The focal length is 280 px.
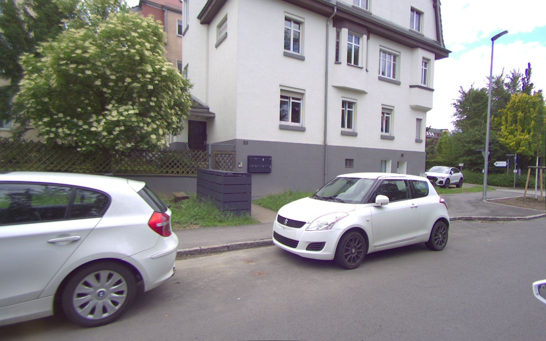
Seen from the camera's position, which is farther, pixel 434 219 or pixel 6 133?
pixel 6 133

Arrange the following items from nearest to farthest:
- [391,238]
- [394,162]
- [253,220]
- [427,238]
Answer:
[391,238] → [427,238] → [253,220] → [394,162]

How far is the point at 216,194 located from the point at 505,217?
416 inches

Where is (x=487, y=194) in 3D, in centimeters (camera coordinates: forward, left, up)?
(1794, -1363, -137)

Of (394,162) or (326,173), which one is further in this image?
(394,162)

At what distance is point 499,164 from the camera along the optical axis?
91.0 ft

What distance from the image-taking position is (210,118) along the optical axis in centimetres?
1498

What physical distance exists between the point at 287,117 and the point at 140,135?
7177 millimetres

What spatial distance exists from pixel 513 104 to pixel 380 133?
21568 millimetres

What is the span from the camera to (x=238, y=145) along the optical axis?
12.2 metres

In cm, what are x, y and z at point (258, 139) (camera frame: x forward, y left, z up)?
(1275, 74, 147)

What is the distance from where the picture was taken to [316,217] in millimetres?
4776

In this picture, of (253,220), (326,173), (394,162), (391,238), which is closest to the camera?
(391,238)

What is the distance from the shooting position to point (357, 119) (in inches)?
625

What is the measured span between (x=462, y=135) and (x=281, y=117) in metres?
23.8

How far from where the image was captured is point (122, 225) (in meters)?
2.93

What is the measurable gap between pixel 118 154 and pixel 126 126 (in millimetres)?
876

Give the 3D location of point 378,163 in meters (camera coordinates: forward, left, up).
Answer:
(16.74, -6.16, 0.50)

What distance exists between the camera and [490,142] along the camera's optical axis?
28706 mm

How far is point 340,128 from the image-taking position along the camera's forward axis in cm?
1822

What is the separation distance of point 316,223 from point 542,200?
696 inches

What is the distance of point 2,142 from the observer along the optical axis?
15289mm

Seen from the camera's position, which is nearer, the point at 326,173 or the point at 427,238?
the point at 427,238
